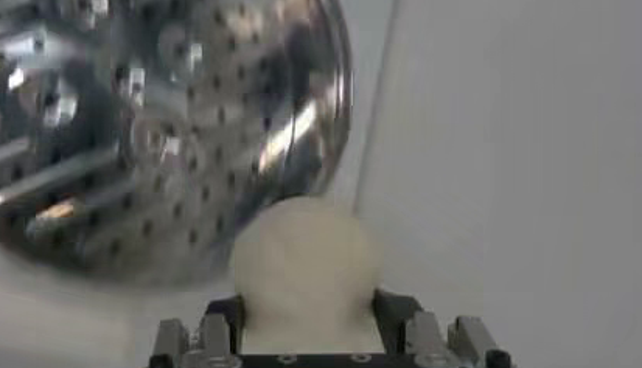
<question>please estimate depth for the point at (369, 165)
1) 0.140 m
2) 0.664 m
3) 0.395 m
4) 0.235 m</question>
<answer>2</answer>
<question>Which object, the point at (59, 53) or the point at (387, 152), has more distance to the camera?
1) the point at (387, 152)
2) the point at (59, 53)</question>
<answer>1</answer>
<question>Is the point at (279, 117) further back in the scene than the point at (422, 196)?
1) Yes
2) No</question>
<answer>2</answer>
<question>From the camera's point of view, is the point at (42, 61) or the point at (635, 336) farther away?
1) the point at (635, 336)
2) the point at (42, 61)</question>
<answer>1</answer>
